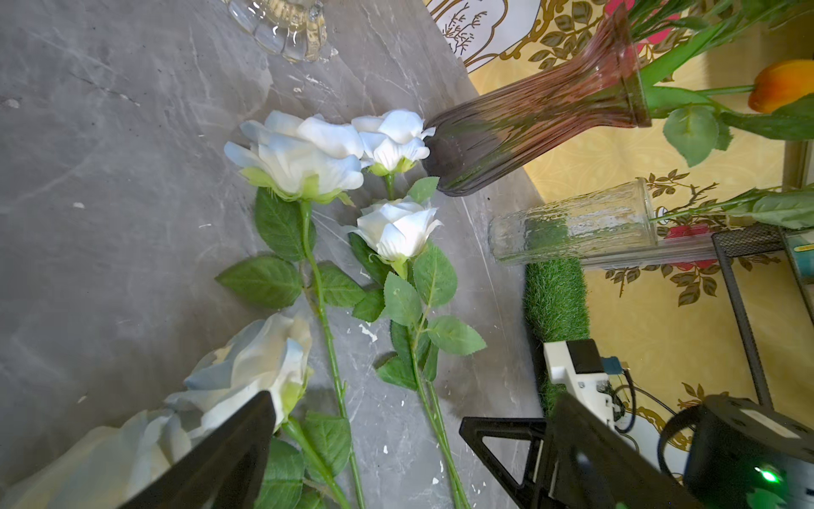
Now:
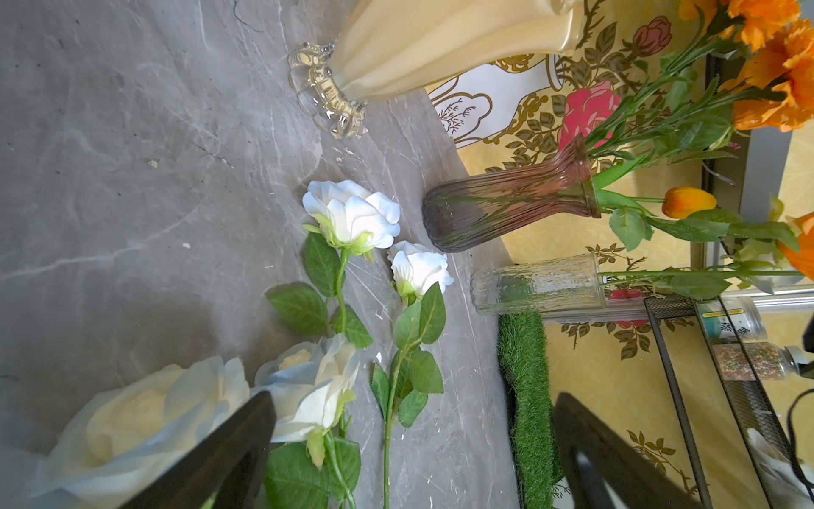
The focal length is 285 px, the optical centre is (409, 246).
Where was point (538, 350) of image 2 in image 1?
[575, 300]
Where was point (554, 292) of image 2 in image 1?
[589, 233]
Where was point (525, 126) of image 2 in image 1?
[553, 27]
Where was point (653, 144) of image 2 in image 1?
[739, 3]
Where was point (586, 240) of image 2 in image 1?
[638, 169]
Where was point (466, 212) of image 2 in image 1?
[474, 143]
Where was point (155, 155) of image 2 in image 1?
[14, 92]
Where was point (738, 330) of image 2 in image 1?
out of view
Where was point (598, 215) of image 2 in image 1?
[647, 123]
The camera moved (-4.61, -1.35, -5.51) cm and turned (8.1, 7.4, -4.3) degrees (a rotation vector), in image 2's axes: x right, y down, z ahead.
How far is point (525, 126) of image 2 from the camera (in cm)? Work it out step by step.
Match in image 1: (553, 27)
Lens distortion: small, but non-square pixels can throw off triangulation
Estimated depth ≈ 55.6 cm
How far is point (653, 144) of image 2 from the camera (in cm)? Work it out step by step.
Match in image 1: (739, 3)
Lens distortion: small, but non-square pixels can throw off triangulation
Estimated depth ≈ 35.0 cm
